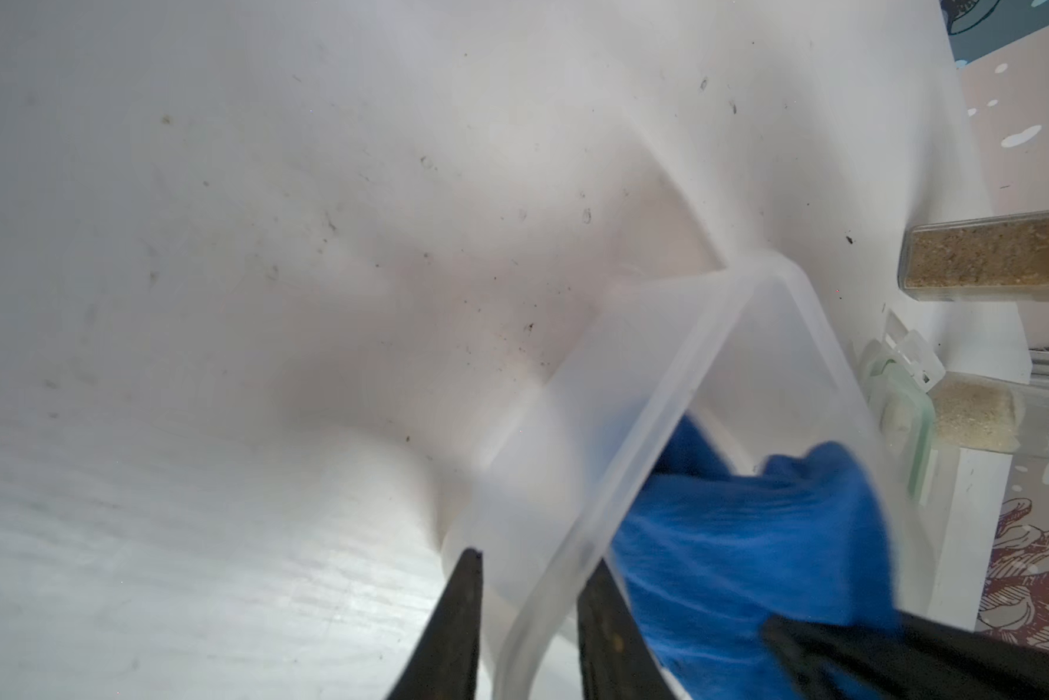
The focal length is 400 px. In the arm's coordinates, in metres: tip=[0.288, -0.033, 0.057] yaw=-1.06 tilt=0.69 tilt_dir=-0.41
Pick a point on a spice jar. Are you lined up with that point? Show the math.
Spice jar: pixel (953, 261)
Spot straight below the gripper: (449, 488)
Gap right in the image ≈ 0.380 m
Gap up in the image ≈ 0.087 m
Image right, in the arm's axes = (cos(yaw), sin(yaw)) = (cos(-1.06), sin(-1.06)) = (0.489, -0.872)
Image up, in the arm's axes = (-sin(yaw), cos(yaw)) = (0.872, 0.489)
Move = gap right × image right + gap up × image up = 0.380 × (0.489, -0.872) + 0.087 × (0.872, 0.489) = (0.262, -0.289) m
Goal = tip + move = (0.288, -0.033) + (0.262, -0.289) = (0.550, -0.322) m
Distance to move = √(0.262² + (-0.289)²) = 0.390 m
Lined up (within 0.02 m)? 0.390 ≥ 0.02, so no
